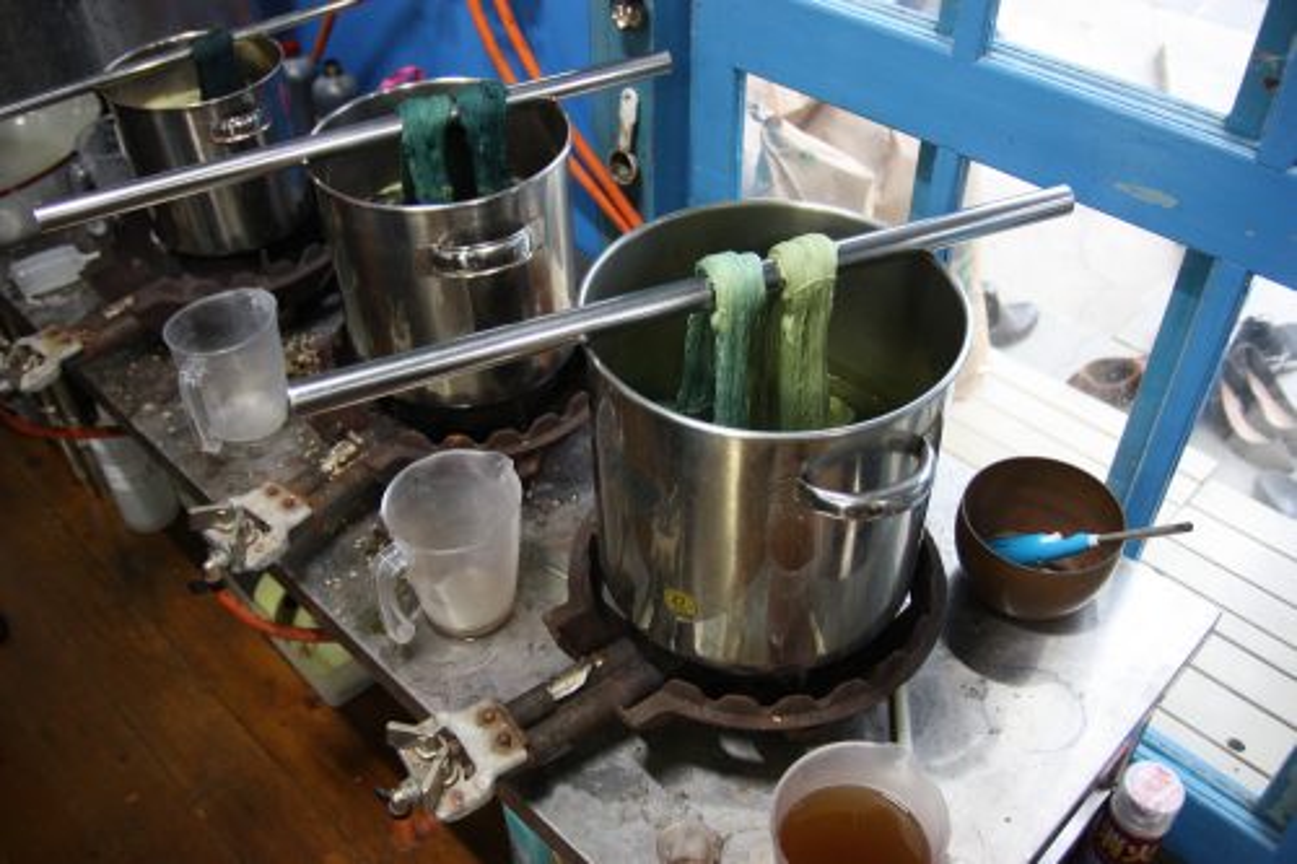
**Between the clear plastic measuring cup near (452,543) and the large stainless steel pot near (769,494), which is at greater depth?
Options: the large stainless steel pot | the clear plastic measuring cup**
the clear plastic measuring cup

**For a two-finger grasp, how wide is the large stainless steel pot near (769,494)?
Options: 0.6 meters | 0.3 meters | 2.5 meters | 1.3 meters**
0.3 meters

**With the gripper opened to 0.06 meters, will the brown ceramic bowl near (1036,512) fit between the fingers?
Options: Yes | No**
No

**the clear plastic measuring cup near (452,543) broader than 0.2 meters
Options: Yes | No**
No

